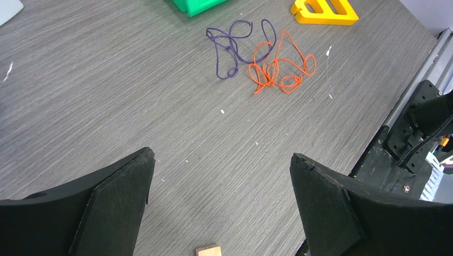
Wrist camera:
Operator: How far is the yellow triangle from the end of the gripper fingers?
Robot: My estimate: 37.2 cm.
